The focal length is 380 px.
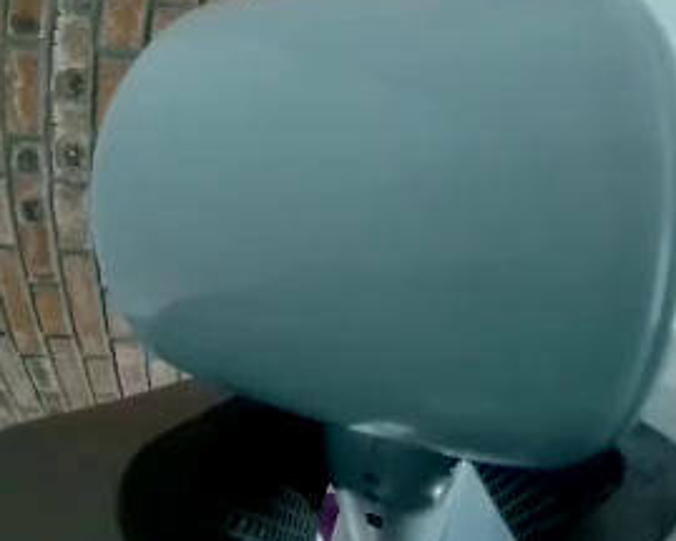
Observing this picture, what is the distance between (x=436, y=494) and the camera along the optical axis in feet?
0.319

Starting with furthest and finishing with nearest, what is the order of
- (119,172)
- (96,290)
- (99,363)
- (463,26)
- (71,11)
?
(99,363), (96,290), (71,11), (119,172), (463,26)

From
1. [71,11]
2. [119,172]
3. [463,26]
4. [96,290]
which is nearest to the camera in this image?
[463,26]

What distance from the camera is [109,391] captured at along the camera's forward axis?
2.520 feet

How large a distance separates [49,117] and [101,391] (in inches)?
22.63

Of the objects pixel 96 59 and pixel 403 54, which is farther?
pixel 96 59

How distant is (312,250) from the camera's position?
4.9cm

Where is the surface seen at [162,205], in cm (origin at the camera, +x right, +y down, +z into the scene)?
(-2.8, -0.9, 5.8)

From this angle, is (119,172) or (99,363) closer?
(119,172)

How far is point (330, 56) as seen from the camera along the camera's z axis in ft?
0.147

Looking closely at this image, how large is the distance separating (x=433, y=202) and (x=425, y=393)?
0.089ft

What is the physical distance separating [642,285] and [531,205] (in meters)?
0.017

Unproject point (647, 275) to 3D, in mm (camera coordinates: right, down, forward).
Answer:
(35, 2, 36)

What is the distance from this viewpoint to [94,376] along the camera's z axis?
0.728 metres

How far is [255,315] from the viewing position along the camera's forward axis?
0.057 m

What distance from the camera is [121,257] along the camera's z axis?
0.220 feet

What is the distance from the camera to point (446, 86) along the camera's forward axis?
39 millimetres

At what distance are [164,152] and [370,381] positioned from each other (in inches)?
1.80

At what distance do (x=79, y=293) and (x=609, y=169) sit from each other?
2.371 ft

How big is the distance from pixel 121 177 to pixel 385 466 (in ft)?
0.279

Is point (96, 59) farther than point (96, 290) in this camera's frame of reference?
No

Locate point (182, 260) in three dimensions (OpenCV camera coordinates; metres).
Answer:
(-0.024, -0.001, 0.059)

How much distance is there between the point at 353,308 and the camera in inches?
1.94
